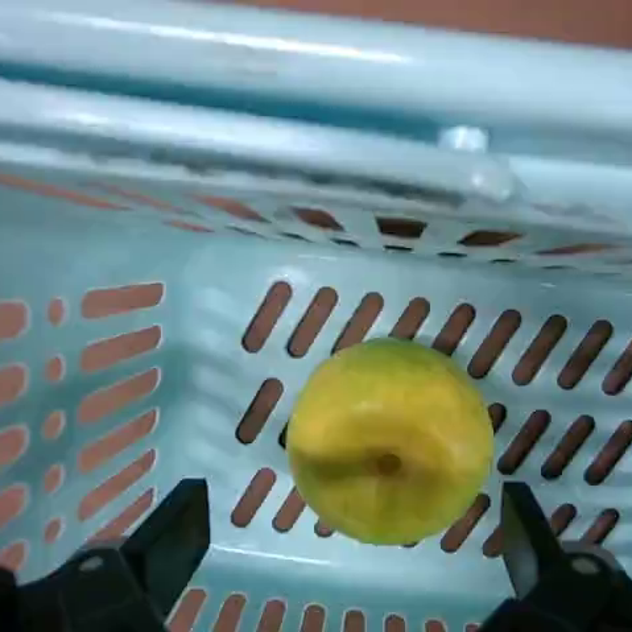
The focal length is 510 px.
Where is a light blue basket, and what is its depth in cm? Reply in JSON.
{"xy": [190, 174], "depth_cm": 7.8}
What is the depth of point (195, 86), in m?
0.060
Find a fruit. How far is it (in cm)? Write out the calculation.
Pixel: (389, 442)
Opposite edges: (344, 533), (435, 351)
Span in pixels = √((435 - 344)² + (533 - 351)²) = 203 px
Physical span ≈ 7.7 cm
Distance = focal length · physical span / span in pixels = 510 · 7.7 / 203 = 19.3 cm
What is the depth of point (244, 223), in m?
0.162
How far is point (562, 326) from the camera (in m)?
0.243
